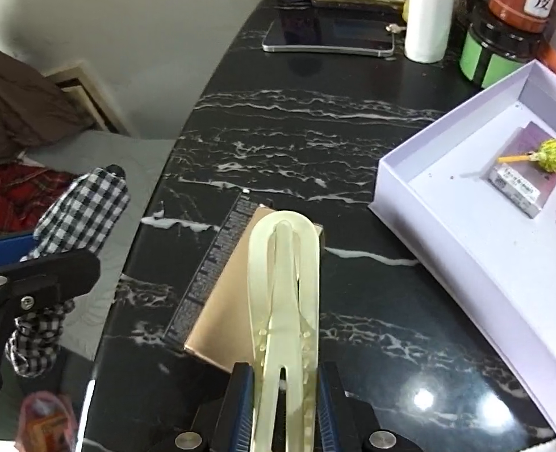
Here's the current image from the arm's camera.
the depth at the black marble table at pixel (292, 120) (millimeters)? 302 mm
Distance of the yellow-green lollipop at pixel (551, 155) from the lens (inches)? 8.1 in
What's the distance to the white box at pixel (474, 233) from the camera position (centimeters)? 22.4 cm
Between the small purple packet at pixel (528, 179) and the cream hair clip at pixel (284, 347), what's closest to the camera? the cream hair clip
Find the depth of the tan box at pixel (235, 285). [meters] 0.199 m
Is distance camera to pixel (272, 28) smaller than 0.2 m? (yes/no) no
